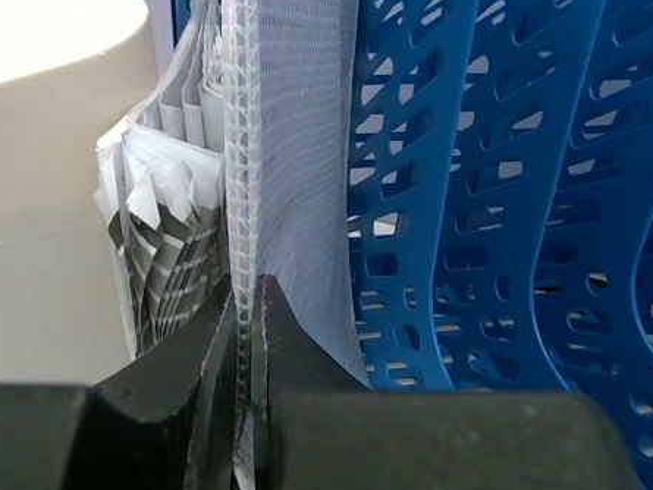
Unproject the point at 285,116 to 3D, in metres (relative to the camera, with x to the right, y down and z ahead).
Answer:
(-0.011, -0.033, 0.149)

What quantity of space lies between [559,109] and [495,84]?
0.146ft

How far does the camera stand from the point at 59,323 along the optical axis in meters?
0.170

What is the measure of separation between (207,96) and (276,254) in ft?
0.152

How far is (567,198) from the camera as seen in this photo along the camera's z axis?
0.312 metres

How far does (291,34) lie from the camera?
0.491ft

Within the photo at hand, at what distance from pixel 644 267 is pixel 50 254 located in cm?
30.6

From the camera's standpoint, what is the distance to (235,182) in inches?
4.66

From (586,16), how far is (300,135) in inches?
5.41

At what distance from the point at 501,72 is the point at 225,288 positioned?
0.205 metres

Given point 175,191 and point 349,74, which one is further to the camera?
point 349,74

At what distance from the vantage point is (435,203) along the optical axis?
0.848ft

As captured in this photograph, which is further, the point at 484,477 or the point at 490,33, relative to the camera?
the point at 490,33

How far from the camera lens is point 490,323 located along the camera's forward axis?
317 millimetres

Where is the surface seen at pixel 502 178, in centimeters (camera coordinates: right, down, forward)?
(8.8, -3.4, 29.6)

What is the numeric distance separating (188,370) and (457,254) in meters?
0.256

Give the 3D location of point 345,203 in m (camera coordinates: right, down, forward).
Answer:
(0.009, -0.022, 0.297)

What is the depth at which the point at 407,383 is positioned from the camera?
296 mm

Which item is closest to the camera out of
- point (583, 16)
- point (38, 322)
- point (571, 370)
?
point (38, 322)

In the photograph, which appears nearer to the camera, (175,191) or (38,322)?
(175,191)

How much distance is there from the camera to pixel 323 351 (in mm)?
95

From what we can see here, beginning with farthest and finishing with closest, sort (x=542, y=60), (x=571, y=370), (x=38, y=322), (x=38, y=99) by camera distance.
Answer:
(x=571, y=370), (x=542, y=60), (x=38, y=322), (x=38, y=99)

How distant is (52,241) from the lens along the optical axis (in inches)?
5.98
